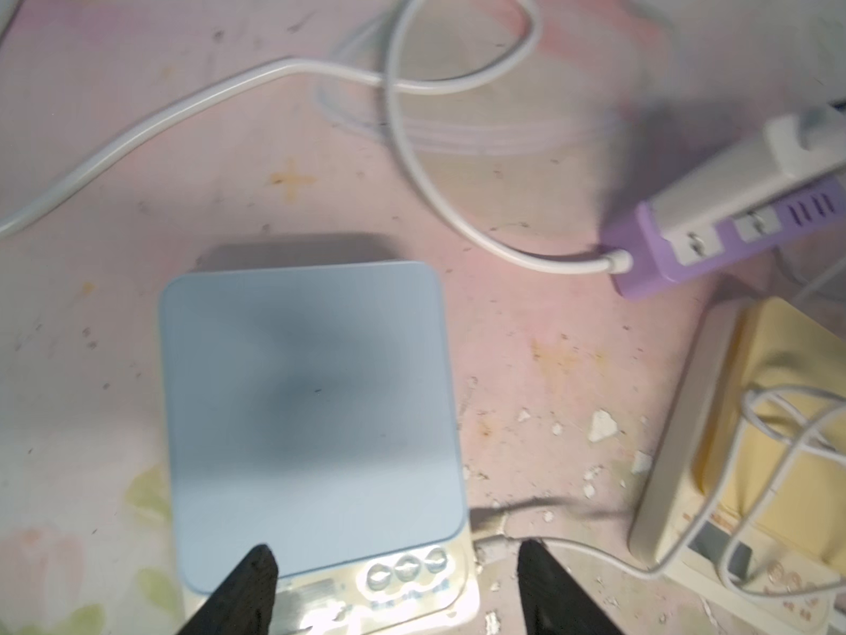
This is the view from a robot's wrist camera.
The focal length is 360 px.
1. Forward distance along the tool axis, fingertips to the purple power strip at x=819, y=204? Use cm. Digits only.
18.7
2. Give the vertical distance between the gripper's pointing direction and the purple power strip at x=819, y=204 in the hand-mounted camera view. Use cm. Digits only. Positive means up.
+5.8
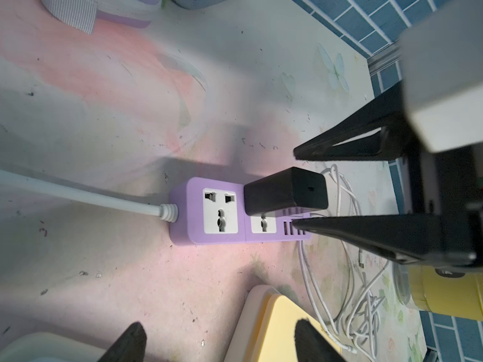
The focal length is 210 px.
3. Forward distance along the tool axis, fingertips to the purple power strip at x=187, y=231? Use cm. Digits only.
6.5
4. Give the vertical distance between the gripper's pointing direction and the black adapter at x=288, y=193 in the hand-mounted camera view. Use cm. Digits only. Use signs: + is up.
+2.5
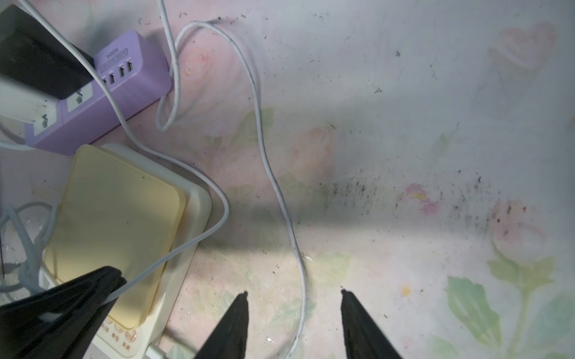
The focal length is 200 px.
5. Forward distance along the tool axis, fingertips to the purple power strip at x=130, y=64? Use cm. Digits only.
15.8
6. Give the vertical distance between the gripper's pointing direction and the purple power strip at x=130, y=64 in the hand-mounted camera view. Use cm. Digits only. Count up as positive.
+9.9
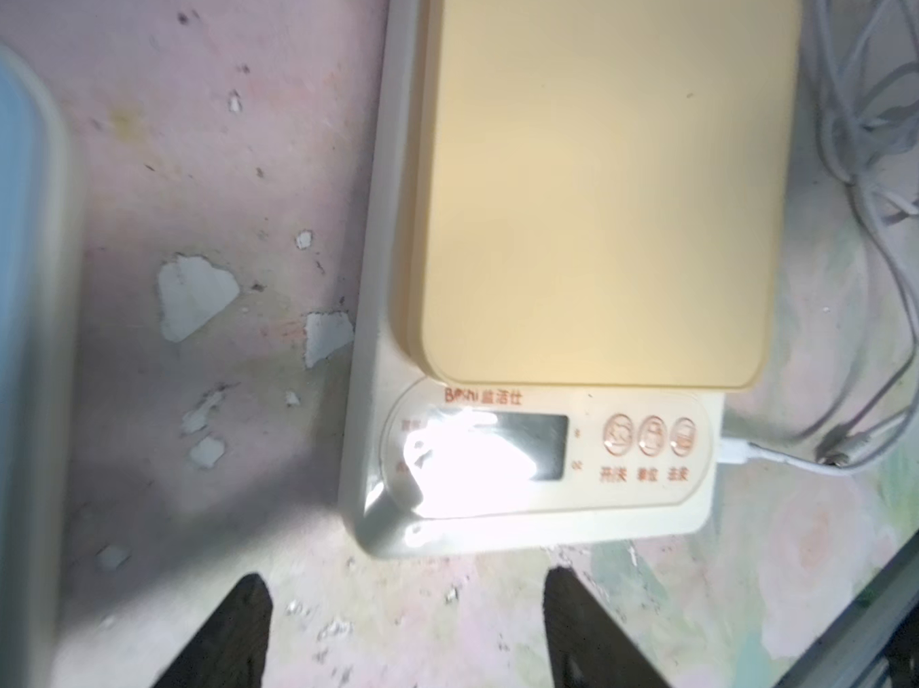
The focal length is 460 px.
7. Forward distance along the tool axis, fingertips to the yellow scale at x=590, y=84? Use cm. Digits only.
6.4
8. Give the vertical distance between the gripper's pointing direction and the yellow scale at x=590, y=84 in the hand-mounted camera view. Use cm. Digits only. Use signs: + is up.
+8.5
